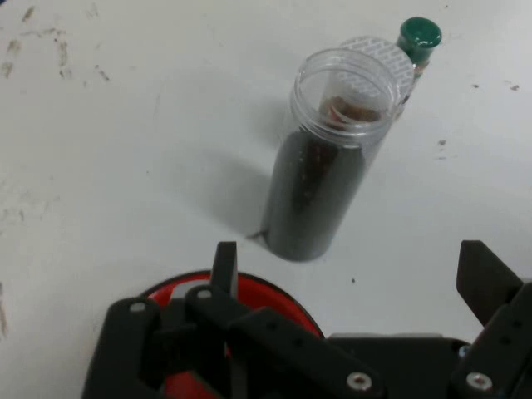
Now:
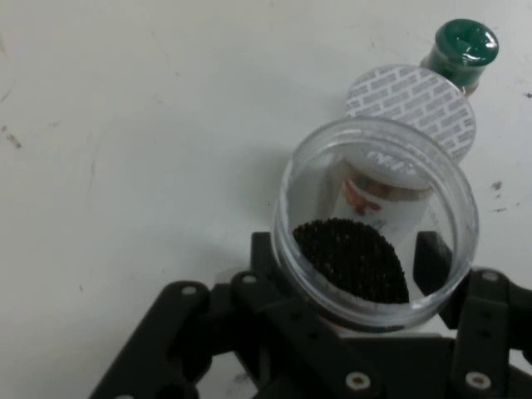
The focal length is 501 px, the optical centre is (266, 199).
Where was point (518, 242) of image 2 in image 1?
[450, 179]
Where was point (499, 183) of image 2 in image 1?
[444, 141]
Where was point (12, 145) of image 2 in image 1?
[103, 78]
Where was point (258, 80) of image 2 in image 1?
[279, 54]
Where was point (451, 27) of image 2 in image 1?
[410, 21]
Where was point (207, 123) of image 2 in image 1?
[240, 79]
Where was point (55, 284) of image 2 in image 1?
[129, 168]
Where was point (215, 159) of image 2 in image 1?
[243, 103]
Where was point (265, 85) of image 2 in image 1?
[284, 58]
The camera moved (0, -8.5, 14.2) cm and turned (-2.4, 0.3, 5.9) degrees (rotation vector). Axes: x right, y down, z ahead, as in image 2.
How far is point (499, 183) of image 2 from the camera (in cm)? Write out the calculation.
In image 1: (444, 141)
Lens distortion: small
Corrected for the turn = (444, 141) rotated by (2.4, -0.3, -5.9) degrees = (434, 102)
Shift in y = 102 - 183 = -81 px
Pixels from centre = 102 - 199 = -97 px
Depth = (focal length · move down - pixels from centre · move ahead) / shift = (501 · (-8.5) - (-97) · 14.2) / (-81) = (-4258.5 - (-1377.4)) / (-81) = -2881.1 / (-81) = 35.6 cm
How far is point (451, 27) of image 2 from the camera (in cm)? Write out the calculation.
In image 1: (410, 21)
Lens distortion: small
Corrected for the turn = (410, 21) rotated by (2.4, -0.3, -5.9) degrees = (389, -17)
Shift in x = 389 - 451 = -62 px
Pixels from centre = 389 - 266 = 123 px
Depth = (focal length · move right - pixels from centre · move ahead) / shift = (501 · 0 - 123 · 14.2) / (-62) = (0 - 1746.6) / (-62) = -1746.6 / (-62) = 28.2 cm
